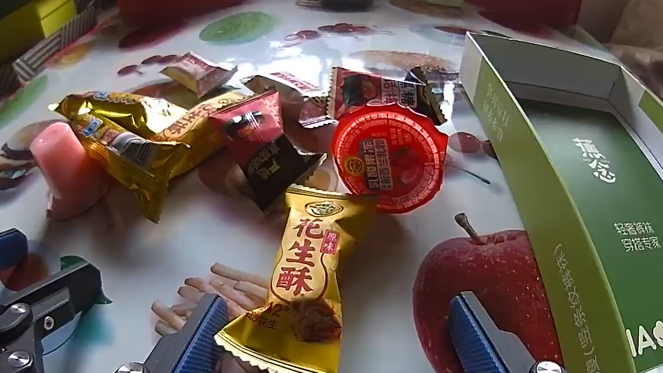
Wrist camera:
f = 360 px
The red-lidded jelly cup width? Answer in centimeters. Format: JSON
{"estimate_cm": 4.7}
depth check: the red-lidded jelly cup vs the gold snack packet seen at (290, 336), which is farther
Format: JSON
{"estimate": "red-lidded jelly cup"}
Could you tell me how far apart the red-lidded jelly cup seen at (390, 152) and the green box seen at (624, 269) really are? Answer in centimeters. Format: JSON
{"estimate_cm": 12.4}
